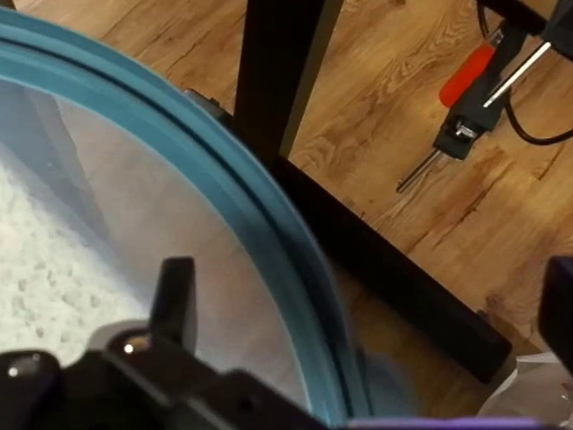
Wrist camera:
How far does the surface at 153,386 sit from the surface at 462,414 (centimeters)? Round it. 104 cm
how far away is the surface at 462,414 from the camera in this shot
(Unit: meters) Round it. 1.05 m
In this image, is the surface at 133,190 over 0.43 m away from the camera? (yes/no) no
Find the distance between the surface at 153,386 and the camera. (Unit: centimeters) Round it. 10 cm
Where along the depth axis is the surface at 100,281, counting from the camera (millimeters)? 192 mm
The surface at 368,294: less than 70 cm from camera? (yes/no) no
